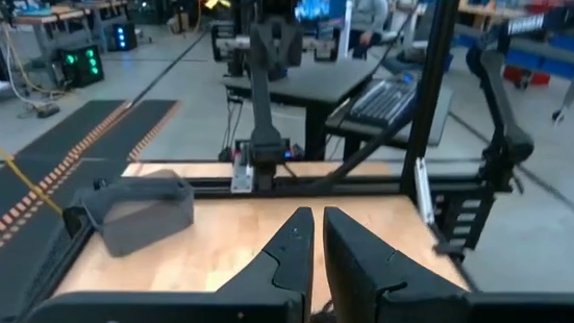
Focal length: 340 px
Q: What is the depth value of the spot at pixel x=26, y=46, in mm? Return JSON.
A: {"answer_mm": 4041}
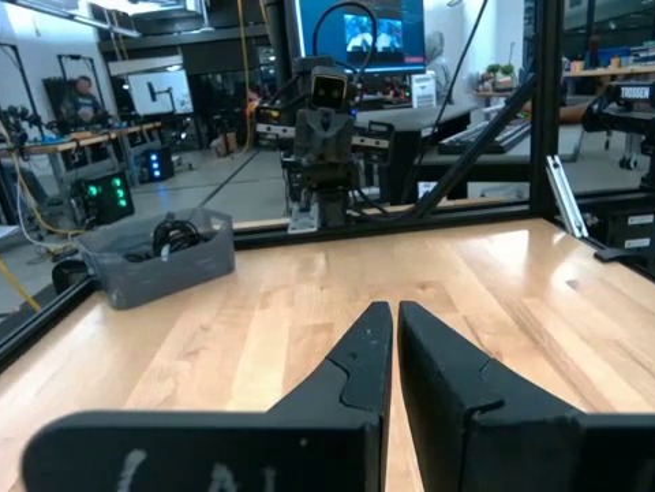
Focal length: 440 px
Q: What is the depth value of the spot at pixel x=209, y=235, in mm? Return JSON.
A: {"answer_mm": 688}
